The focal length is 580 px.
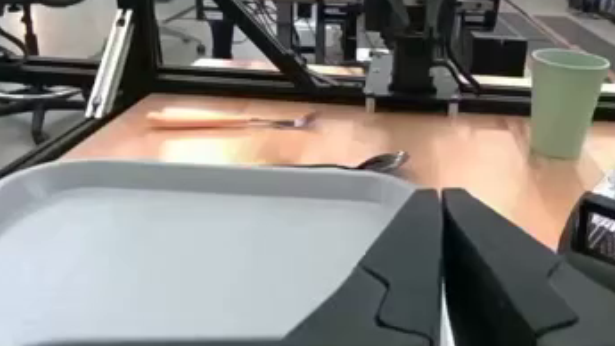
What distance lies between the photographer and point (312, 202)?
0.513 m

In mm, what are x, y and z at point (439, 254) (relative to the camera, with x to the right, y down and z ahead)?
(19, 11, 81)

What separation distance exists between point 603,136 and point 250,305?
1.725ft

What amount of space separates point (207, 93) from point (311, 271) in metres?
0.430

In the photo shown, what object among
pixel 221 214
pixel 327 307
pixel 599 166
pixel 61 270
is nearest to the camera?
pixel 327 307

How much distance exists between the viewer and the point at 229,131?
0.672 metres

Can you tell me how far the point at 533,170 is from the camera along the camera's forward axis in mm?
585

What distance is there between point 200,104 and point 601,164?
489 mm

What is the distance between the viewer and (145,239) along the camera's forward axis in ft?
1.491

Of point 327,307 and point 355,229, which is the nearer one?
point 327,307

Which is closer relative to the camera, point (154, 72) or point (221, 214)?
point (221, 214)

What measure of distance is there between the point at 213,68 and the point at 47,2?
2064 mm

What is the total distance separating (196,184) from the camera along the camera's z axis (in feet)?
1.713

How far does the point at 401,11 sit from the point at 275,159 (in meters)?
0.198

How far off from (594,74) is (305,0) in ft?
4.549

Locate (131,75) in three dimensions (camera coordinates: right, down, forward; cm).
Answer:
(-22.1, -12.6, 76.7)

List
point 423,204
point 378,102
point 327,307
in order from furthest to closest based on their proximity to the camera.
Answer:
1. point 378,102
2. point 423,204
3. point 327,307

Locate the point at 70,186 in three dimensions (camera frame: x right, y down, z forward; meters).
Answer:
(-0.196, 0.010, 0.522)

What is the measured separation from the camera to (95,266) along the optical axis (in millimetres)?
421

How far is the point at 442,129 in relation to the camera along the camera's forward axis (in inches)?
27.27

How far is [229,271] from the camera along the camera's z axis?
41.8cm

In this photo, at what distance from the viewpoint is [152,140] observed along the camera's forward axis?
2.117ft

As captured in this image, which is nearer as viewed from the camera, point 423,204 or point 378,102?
point 423,204
